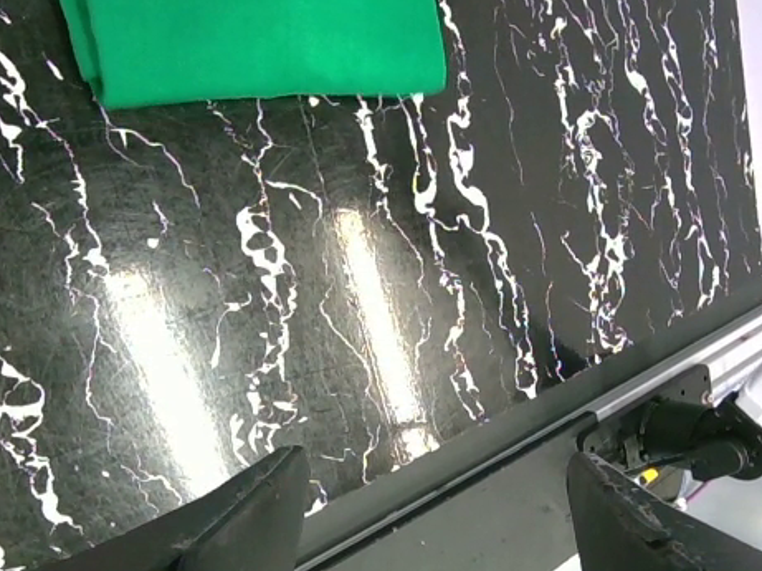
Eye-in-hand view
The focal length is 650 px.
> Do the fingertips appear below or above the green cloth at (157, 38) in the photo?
Below
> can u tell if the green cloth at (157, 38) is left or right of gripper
Left
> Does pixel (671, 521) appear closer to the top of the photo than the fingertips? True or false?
False
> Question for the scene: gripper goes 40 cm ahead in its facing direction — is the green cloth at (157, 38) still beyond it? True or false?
False
